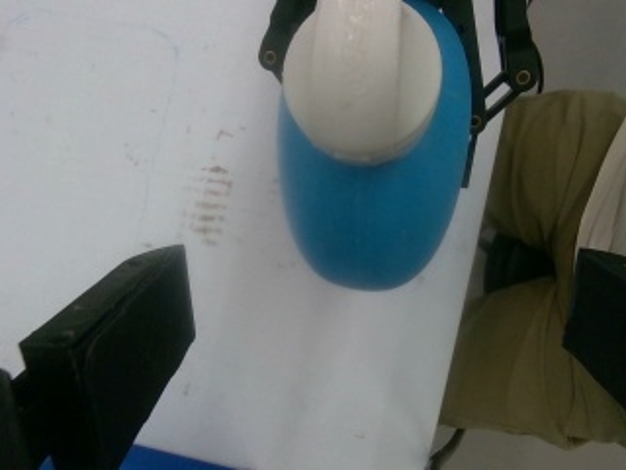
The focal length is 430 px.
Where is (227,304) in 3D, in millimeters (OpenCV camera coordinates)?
(-77, 63, 391)

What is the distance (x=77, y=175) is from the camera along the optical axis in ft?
1.353

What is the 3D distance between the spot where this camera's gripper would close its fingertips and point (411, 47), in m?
0.053

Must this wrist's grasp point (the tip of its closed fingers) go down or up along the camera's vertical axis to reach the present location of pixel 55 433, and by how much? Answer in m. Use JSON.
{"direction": "down", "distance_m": 0.022}

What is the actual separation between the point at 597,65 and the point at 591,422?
0.944m

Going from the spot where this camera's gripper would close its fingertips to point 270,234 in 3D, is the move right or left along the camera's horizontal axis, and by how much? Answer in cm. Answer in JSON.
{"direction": "left", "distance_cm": 5.3}

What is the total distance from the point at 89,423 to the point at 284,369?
0.331m

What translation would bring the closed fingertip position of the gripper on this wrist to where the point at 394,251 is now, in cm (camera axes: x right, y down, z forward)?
(0.8, -0.3, 0.7)

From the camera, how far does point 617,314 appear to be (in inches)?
3.04

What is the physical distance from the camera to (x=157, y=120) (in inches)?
15.94

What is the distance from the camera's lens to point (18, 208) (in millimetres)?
418

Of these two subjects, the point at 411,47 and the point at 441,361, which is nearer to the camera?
the point at 411,47

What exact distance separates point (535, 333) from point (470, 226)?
19.7 centimetres

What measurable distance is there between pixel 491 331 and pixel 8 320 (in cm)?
51.6

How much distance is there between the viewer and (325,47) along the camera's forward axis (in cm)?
8.6

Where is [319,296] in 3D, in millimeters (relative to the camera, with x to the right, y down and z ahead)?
(7, 55, 382)

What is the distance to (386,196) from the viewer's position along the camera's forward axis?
0.108 metres

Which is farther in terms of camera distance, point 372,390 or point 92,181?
point 92,181

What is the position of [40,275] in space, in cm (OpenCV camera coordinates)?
(-25.8, 3.8, 41.3)

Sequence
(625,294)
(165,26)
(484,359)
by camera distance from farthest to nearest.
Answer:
(484,359) → (165,26) → (625,294)

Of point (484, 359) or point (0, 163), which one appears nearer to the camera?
point (0, 163)

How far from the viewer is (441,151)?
0.109 metres

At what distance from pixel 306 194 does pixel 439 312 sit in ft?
0.955

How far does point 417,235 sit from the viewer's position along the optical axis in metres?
0.118

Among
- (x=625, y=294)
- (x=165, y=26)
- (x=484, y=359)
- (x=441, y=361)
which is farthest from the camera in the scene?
(x=484, y=359)

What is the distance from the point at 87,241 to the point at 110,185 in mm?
58

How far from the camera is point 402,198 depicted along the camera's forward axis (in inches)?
4.28
